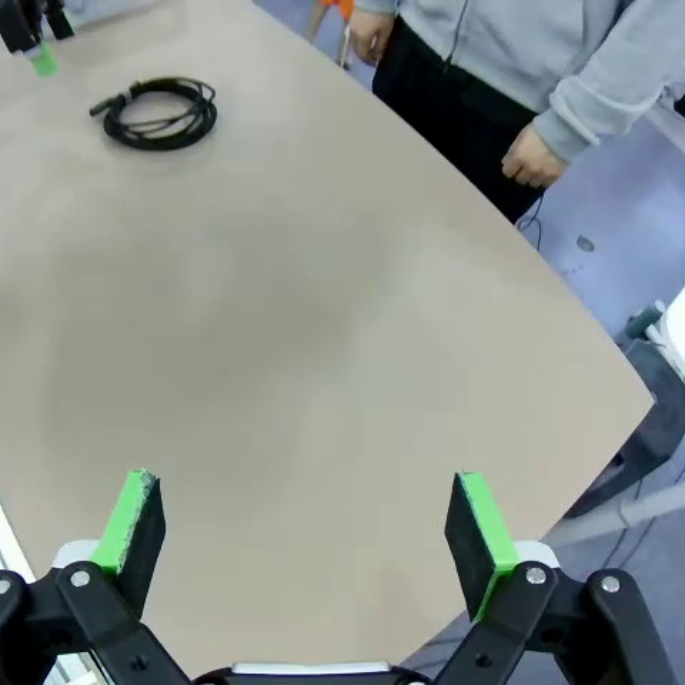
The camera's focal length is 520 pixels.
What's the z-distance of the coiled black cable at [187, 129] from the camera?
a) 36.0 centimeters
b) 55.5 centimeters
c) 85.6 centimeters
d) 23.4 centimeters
b
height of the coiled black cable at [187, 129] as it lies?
1.8 centimeters
